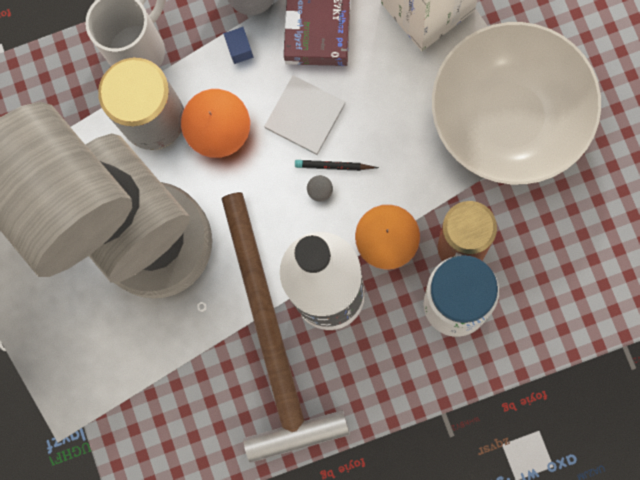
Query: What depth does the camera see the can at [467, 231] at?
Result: Roughly 1.1 meters from the viewpoint.
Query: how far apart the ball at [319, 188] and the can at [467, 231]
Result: Around 0.2 meters, point to point.
